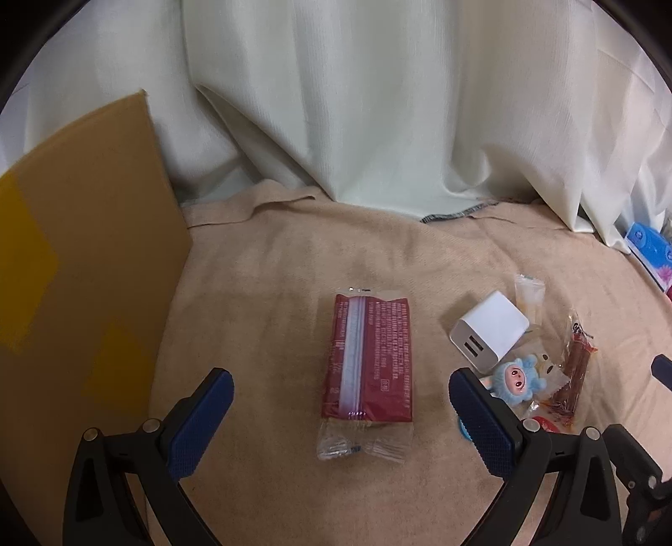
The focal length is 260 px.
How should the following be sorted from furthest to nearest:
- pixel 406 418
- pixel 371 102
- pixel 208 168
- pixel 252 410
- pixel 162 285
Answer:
1. pixel 208 168
2. pixel 371 102
3. pixel 162 285
4. pixel 252 410
5. pixel 406 418

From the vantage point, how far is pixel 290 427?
12.9 cm

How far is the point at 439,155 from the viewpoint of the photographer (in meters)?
0.252

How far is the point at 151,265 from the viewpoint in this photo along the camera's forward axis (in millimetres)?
154

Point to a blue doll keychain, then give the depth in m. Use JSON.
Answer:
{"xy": [518, 379], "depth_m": 0.121}

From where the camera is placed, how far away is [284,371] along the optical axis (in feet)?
0.494

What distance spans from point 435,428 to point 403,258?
5.38 inches

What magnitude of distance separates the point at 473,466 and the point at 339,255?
0.184m

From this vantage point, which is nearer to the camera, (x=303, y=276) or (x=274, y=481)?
(x=274, y=481)

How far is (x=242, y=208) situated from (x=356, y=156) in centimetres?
13.0

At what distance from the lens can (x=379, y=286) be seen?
0.192 metres

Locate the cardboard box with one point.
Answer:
(80, 268)

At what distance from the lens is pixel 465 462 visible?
0.113m

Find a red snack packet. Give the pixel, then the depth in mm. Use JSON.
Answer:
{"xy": [369, 357], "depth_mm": 120}

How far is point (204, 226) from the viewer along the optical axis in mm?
247

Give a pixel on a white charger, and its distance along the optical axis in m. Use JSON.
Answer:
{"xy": [489, 329], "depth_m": 0.141}

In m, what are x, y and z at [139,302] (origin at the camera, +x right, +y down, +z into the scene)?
(-0.137, 0.006, 0.137)

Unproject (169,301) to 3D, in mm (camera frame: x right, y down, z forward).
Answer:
(-141, 7, 179)

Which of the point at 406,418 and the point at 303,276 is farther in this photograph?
the point at 303,276

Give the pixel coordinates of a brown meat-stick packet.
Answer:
(571,375)

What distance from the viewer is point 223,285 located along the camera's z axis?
19.4cm
